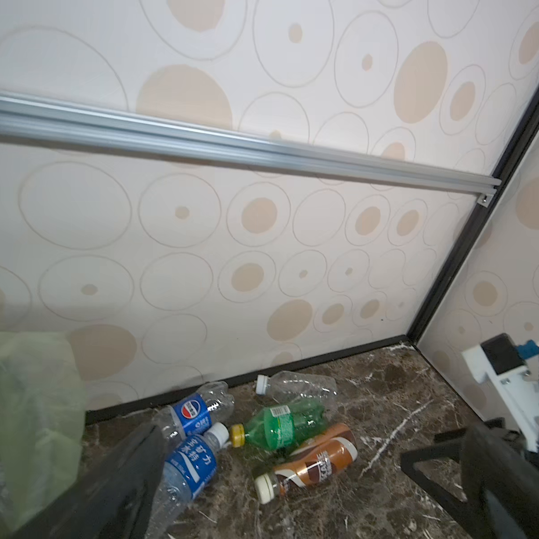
- Would pulling the green bottle at pixel (289, 423) toward the blue-capped bottle at pixel (205, 408) mean dragging it to the right in the image?
- No
- Looking from the camera, where would a wedge on the green bottle at pixel (289, 423) stop it from drifting sideways into the blue-capped bottle at pixel (205, 408), left or right?
- Left
